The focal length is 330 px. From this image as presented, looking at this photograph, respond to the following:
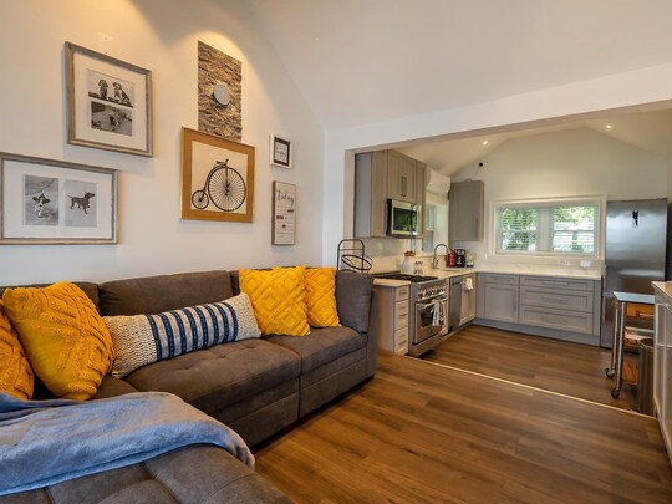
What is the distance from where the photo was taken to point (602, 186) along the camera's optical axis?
186 inches

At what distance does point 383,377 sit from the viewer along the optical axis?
2762mm

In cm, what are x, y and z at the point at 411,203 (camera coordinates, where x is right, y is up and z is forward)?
(98, 64, 431)

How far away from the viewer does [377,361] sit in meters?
2.98

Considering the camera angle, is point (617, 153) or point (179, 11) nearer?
point (179, 11)

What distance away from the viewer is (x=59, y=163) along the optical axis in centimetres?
182

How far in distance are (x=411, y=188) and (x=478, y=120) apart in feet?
5.21

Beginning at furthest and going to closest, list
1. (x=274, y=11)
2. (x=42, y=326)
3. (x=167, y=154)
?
(x=274, y=11)
(x=167, y=154)
(x=42, y=326)

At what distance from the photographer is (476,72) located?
2.55 metres

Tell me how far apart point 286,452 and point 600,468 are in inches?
64.4

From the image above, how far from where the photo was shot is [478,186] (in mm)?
5580

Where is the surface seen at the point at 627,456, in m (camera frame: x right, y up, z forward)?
(1.58, -1.10, 1.86)

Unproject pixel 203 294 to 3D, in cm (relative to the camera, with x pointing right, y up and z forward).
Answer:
(-90, -28, 222)

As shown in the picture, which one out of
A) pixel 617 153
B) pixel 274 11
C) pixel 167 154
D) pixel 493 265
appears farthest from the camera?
pixel 493 265

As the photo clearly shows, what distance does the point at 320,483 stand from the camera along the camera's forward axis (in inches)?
63.4

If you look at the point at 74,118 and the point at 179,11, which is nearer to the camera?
the point at 74,118

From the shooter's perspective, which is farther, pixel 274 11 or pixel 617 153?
pixel 617 153

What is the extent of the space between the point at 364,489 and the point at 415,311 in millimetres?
2126

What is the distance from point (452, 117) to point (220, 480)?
2.97 meters

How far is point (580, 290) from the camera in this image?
174 inches

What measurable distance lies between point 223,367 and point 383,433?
1.04m

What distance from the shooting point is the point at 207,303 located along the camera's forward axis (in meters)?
2.22

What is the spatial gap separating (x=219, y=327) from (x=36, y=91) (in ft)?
5.44
